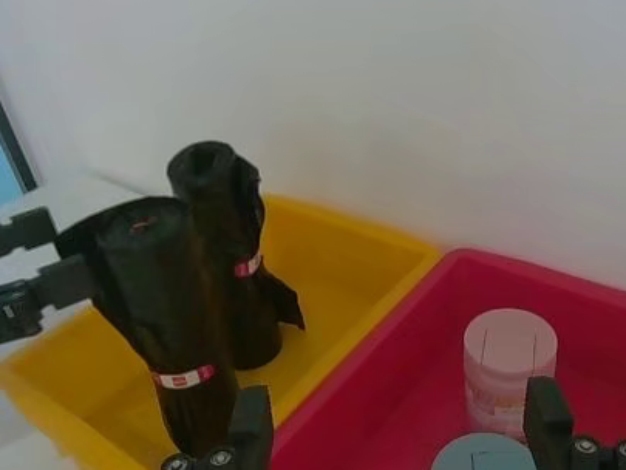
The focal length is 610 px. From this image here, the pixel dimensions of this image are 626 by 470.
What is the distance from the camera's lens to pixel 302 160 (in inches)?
19.68

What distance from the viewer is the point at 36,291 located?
0.845 ft

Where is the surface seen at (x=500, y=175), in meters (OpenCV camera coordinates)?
(0.121, -0.038, 0.385)

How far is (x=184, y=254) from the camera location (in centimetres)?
31.2

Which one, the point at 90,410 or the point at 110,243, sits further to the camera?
the point at 90,410

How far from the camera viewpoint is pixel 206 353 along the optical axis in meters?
0.340

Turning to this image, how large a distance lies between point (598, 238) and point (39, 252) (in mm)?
497

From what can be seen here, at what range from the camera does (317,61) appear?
440 mm

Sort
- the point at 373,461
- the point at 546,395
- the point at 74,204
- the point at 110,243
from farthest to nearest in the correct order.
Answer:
the point at 74,204, the point at 373,461, the point at 110,243, the point at 546,395

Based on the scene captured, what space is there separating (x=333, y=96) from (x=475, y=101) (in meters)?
0.114

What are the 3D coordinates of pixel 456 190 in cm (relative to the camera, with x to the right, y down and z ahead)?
(9.9, -3.0, 41.4)

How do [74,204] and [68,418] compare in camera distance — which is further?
[74,204]

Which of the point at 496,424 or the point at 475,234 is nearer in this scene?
the point at 496,424

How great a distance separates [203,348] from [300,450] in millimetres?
77

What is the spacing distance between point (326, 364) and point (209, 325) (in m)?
0.068

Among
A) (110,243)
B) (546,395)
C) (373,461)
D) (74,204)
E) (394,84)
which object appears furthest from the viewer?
(74,204)

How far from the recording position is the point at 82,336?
0.402m

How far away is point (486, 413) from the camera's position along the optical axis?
32.2cm

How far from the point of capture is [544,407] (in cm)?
15.2

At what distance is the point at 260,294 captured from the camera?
0.411 metres

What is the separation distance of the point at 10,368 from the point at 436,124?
30.3 cm

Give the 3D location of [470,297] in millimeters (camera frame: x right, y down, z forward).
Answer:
(110, 44, 415)

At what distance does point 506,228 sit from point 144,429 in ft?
0.900
